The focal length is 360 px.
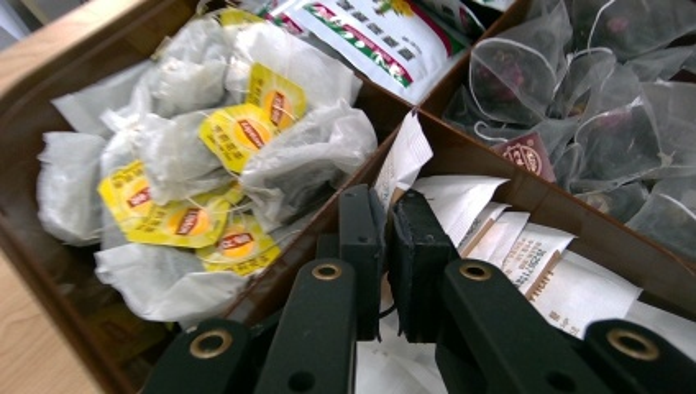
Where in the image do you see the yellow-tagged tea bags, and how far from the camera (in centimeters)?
[222,155], 13.0 centimeters

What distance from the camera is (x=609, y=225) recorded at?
0.364ft

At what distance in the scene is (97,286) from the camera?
0.145 m

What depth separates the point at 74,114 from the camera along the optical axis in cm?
15.2

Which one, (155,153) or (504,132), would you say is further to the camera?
(504,132)

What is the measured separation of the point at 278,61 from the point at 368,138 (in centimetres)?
5.2

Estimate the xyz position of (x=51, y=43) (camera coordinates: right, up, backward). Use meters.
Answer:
(-0.206, 0.107, -0.246)

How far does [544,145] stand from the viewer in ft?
0.451

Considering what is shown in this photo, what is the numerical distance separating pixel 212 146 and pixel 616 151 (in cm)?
14.9

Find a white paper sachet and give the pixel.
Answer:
(402, 155)

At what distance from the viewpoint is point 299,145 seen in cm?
12.7

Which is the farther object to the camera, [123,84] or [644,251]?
[123,84]

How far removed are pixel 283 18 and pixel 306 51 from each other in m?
0.030

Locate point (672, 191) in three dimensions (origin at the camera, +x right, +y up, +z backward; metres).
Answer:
(0.115, 0.002, -0.126)

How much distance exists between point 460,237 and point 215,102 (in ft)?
0.370

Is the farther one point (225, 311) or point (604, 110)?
point (604, 110)

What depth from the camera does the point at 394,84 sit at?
0.471 ft

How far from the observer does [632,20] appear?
0.151 meters

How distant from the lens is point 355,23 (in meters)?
0.155
